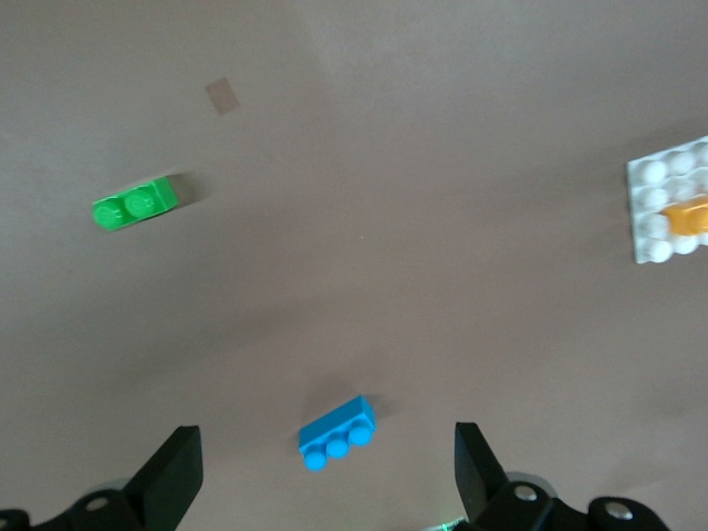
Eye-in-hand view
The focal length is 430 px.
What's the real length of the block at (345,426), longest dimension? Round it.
10 centimeters.
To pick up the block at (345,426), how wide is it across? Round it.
5 centimeters.
